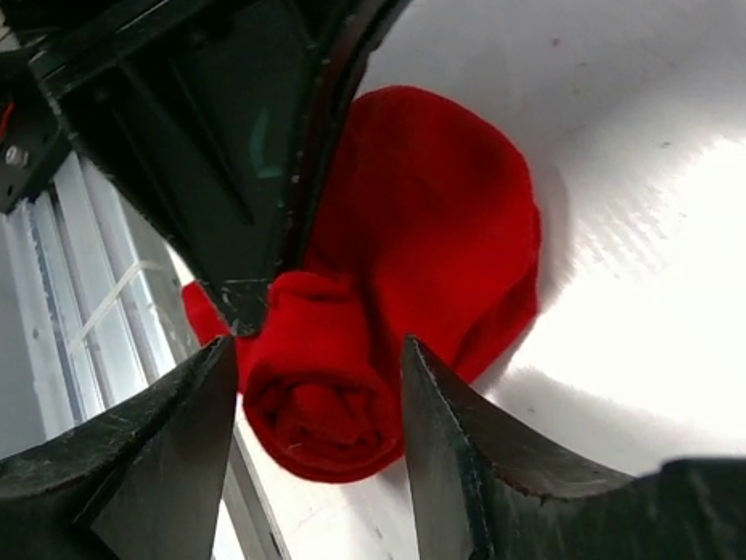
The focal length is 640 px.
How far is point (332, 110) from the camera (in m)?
0.150
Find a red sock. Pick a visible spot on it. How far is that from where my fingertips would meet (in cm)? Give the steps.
Where the fingertips would meet: pixel (315, 354), depth ≈ 14.9 cm
Red sock: pixel (325, 399), depth ≈ 15.1 cm
Forward = object depth − fingertip depth = 15.1 − 14.9 = 0.2 cm
Right of the fingertips ≈ 0.2 cm
Down from the fingertips ≈ 1.1 cm
Total distance = √(forward² + right² + down²) = √(0.2² + 0.2² + 1.1²) = 1.1 cm
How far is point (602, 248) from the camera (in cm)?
15.4
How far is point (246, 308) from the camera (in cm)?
17.2
